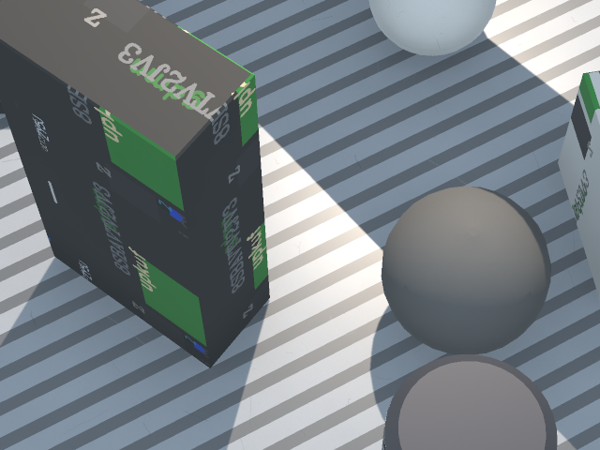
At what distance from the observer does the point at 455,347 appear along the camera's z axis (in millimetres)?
580

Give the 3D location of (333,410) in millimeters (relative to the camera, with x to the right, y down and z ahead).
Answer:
(13, 74, 604)

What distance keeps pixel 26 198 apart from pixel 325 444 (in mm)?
171

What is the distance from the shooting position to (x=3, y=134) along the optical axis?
665mm

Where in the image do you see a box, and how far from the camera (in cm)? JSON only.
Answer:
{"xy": [141, 162], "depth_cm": 48.4}

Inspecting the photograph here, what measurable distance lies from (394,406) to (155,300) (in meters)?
0.154

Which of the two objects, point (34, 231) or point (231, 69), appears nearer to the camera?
point (231, 69)

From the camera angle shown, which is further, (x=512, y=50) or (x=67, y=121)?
(x=512, y=50)

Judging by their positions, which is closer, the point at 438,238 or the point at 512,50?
the point at 438,238

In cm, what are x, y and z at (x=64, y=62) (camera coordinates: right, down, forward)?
(-7.5, -5.2, 47.9)

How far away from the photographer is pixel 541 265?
0.575m

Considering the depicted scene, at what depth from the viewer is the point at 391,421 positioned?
1.516 feet

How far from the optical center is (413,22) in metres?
0.643

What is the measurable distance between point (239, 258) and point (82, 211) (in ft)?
0.200

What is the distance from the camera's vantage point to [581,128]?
1.994 ft

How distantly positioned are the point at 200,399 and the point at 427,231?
0.117 m

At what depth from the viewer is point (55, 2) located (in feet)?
1.609

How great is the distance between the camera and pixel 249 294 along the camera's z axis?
0.601m
